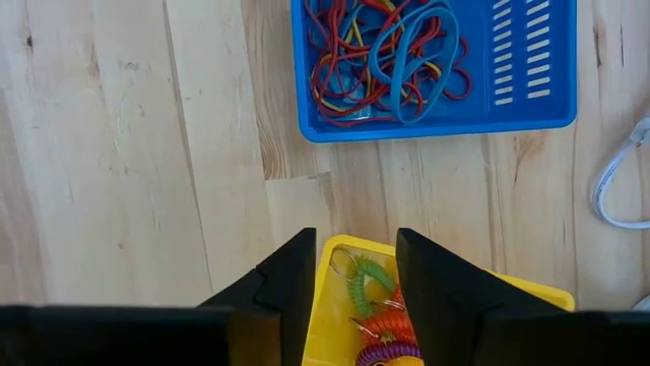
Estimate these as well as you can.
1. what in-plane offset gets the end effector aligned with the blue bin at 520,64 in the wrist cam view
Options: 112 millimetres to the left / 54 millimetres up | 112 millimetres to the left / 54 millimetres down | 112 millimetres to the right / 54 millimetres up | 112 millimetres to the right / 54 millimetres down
112 millimetres to the right / 54 millimetres up
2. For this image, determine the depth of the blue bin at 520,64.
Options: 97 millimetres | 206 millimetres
206 millimetres
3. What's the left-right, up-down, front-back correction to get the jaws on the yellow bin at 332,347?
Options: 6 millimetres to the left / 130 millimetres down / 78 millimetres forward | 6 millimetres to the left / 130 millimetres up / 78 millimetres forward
6 millimetres to the left / 130 millimetres down / 78 millimetres forward
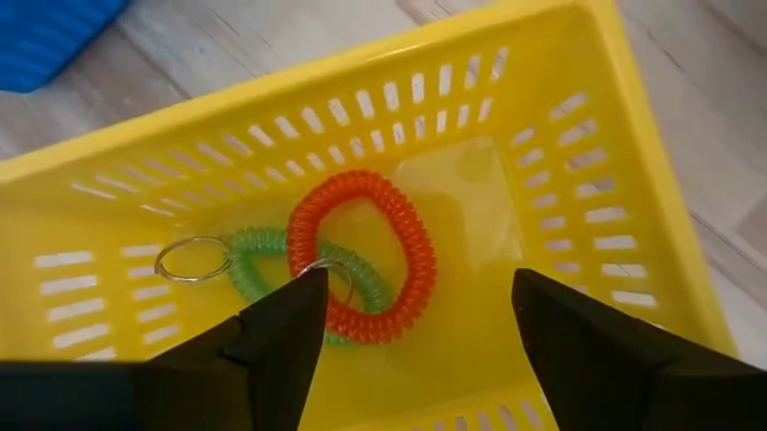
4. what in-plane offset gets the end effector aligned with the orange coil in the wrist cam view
16 millimetres to the left / 16 millimetres down
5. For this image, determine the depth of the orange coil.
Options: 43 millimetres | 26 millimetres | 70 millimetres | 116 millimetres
116 millimetres
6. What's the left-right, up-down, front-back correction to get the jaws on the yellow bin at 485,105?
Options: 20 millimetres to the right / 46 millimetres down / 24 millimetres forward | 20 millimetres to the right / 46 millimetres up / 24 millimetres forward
20 millimetres to the right / 46 millimetres up / 24 millimetres forward
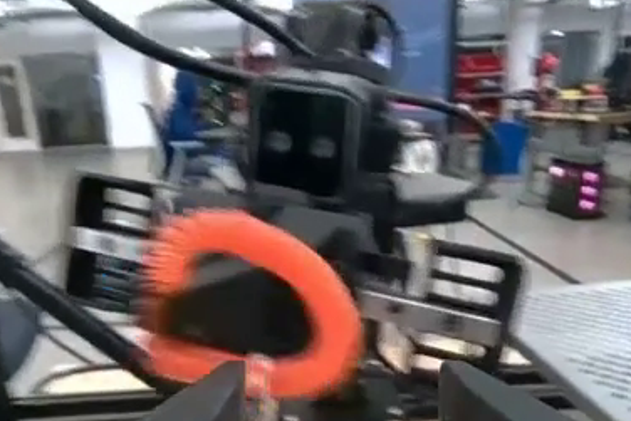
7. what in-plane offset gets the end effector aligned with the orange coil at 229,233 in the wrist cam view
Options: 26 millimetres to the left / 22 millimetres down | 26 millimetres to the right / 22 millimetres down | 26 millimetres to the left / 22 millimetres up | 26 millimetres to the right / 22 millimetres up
26 millimetres to the left / 22 millimetres up
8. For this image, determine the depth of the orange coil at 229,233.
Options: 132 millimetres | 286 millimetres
132 millimetres
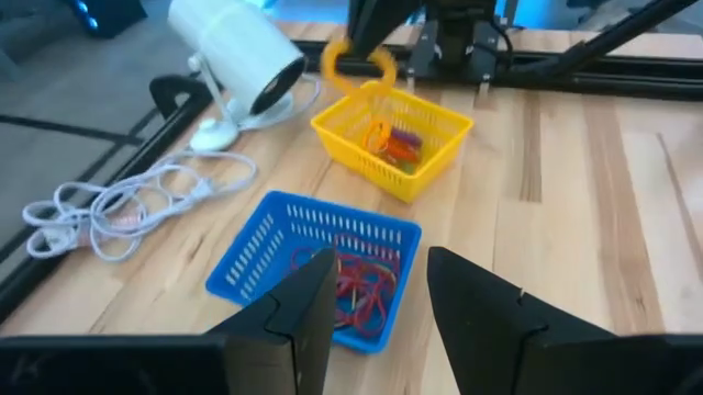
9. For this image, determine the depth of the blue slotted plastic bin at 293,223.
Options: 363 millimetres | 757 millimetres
363 millimetres
